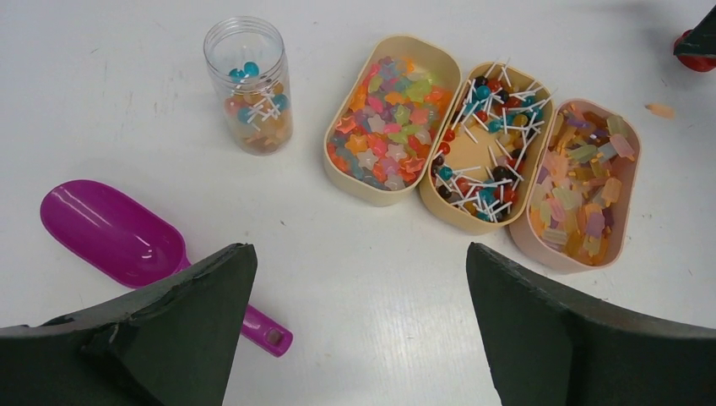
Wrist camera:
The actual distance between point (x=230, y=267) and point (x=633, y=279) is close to 0.429m.
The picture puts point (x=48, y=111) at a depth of 0.373m.
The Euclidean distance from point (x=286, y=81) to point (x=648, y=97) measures 0.469m.
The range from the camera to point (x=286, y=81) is 0.320m.
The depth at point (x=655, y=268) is 0.393m.
